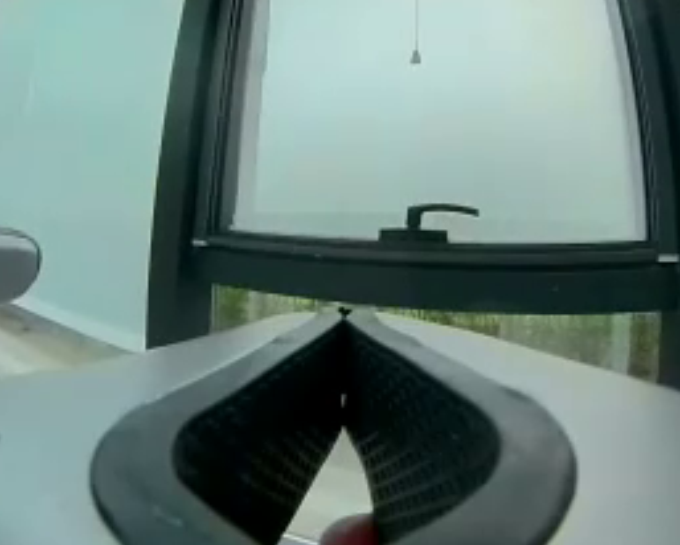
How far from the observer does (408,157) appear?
70.3 centimetres

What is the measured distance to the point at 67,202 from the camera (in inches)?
40.43

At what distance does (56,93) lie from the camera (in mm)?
1018

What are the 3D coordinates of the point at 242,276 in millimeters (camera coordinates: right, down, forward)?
(-185, 12, 777)

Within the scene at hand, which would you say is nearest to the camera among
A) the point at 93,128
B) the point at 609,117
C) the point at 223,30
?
the point at 609,117

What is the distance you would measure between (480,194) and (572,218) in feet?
0.538

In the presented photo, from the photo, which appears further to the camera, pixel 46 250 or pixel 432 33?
pixel 46 250

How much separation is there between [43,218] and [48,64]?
20.23 inches

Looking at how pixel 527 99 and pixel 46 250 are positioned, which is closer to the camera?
pixel 527 99

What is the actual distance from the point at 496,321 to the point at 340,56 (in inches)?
23.27

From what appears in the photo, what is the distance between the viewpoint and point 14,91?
111.9 centimetres

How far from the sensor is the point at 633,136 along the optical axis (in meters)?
0.549

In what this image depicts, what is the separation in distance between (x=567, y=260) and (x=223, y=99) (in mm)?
696

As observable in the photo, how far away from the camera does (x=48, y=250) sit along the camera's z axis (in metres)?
1.081

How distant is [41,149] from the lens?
1.064m

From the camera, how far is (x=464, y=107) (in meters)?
0.657

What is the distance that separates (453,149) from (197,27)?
585 millimetres

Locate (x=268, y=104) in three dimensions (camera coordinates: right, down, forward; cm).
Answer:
(-15.4, -34.4, 78.1)

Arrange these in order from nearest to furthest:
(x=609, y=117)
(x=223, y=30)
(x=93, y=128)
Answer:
(x=609, y=117) → (x=223, y=30) → (x=93, y=128)

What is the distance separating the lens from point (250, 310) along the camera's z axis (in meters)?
0.861

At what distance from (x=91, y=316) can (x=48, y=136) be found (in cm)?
57.1

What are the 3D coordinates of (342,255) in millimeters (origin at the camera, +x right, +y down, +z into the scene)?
(4, -28, 694)
